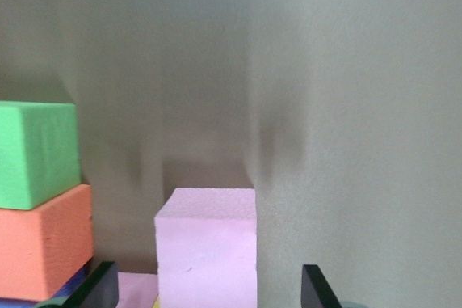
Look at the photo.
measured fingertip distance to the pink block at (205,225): 31 millimetres
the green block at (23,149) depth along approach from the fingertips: 16 millimetres
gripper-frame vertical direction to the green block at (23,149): up
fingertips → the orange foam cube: 115 millimetres
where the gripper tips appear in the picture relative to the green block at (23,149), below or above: below
